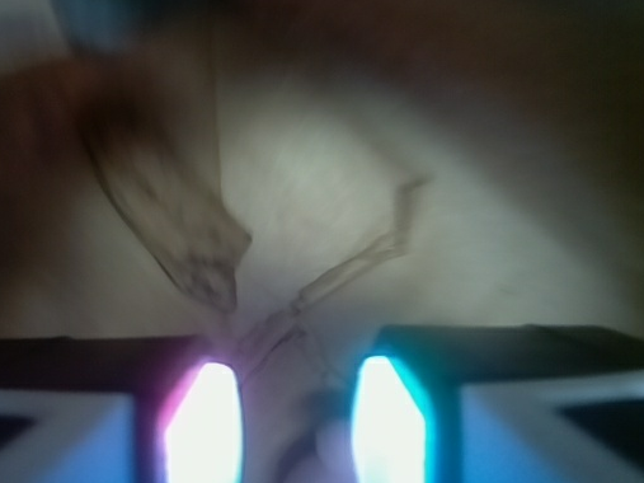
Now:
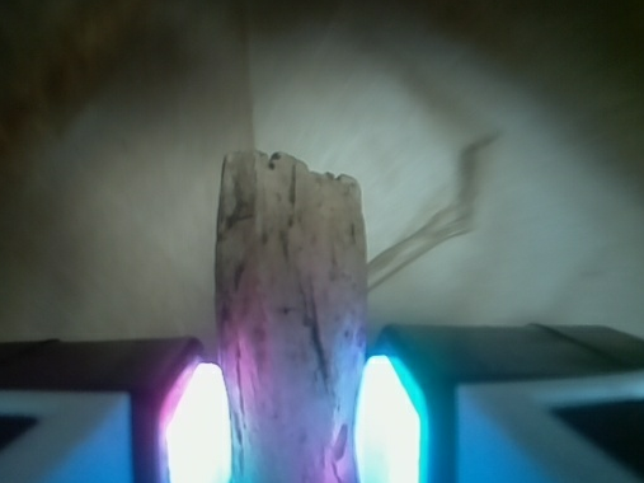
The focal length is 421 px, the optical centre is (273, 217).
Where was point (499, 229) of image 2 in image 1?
[430, 252]
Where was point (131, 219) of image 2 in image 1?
[113, 238]
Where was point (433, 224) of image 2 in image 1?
[373, 247]
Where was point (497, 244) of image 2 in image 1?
[427, 265]
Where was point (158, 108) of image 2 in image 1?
[136, 140]
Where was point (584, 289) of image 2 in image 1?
[501, 304]
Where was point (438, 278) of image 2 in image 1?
[376, 293]
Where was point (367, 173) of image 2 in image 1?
[318, 202]
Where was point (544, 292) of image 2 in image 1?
[466, 307]
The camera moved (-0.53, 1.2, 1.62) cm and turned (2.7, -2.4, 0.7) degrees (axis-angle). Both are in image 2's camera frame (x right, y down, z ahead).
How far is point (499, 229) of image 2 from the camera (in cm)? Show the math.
Match in image 1: (430, 252)
Lens distortion: small
With the camera's turn undone = (430, 252) rotated by (-2.7, 2.4, -0.7) degrees = (452, 271)
Disparity in x = 452 - 499 = -47 px
Pixels from centre = 452 - 273 = 179 px
Depth = (focal length * move right - pixels from centre * move ahead) / disparity = (421 * (-0.53) - 179 * 1.62) / (-47) = (-223.13 - 289.98) / (-47) = -513.11 / (-47) = 10.9 cm
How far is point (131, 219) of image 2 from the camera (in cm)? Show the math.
Match in image 1: (113, 238)
Lens distortion: small
With the camera's turn undone = (113, 238) rotated by (-2.7, 2.4, -0.7) degrees = (133, 259)
Disparity in y = 259 - 219 = 40 px
Pixels from centre = 259 - 217 = 42 px
Depth = (focal length * move down - pixels from centre * move ahead) / disparity = (421 * 1.2 - 42 * 1.62) / 40 = (505.2 - 68.04) / 40 = 437.16 / 40 = 10.9 cm
